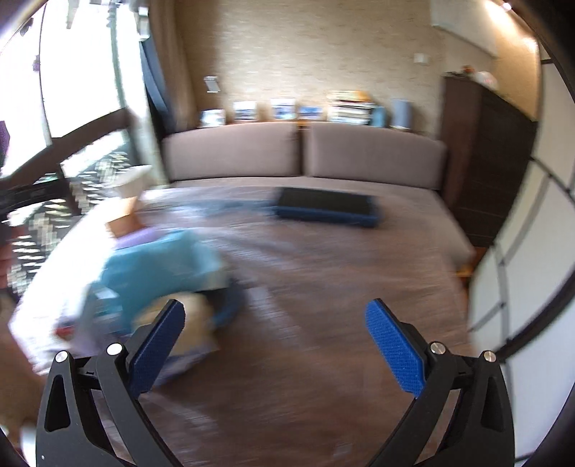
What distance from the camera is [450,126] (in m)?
1.029

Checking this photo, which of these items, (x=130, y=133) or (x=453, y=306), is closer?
(x=453, y=306)

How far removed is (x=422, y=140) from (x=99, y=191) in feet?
7.136

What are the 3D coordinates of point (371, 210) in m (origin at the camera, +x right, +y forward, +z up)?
(0.133, 0.293, 0.046)

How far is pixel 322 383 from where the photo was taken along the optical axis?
5.73 inches

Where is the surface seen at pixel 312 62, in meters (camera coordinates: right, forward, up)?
(0.238, 1.138, 1.239)

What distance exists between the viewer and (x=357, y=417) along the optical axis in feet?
0.394

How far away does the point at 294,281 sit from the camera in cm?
22.7

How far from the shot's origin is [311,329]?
183mm

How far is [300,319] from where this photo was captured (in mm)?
192

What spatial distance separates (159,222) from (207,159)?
1224mm

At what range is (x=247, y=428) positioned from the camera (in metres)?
0.120

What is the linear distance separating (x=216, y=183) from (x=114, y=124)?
2.923 ft

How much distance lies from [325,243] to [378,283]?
8.2cm

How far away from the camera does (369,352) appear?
161 millimetres

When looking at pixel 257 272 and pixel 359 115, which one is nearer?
pixel 257 272

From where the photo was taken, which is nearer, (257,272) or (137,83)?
(257,272)
